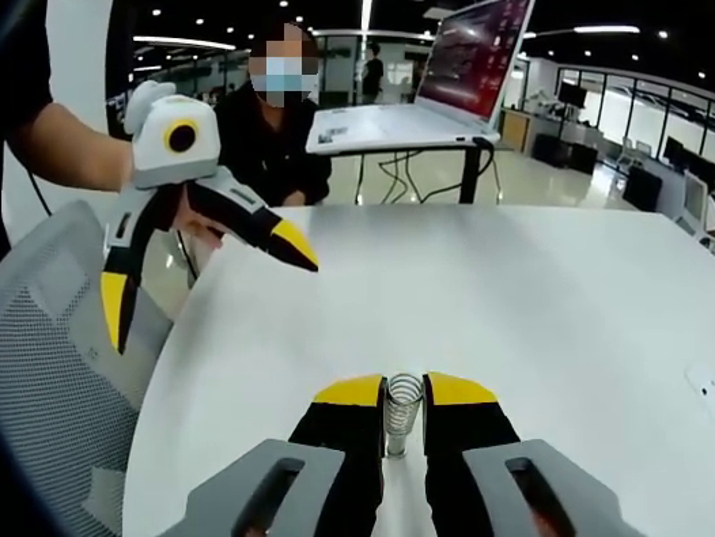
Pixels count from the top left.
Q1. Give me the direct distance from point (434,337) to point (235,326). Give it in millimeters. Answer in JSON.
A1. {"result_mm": 201}

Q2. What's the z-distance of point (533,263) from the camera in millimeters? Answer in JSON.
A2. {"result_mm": 354}

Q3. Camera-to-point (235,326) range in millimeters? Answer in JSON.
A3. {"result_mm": 279}

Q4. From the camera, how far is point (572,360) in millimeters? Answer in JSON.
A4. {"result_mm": 217}

